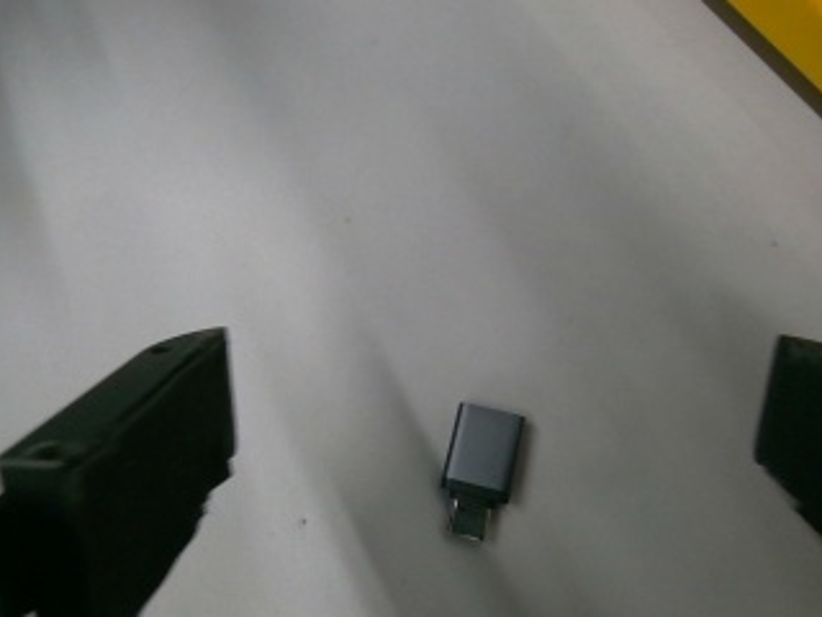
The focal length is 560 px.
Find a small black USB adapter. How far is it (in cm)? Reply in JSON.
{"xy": [481, 456], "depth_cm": 11.6}
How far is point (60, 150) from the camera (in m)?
0.162
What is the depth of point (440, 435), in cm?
12.6
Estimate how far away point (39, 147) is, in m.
0.163
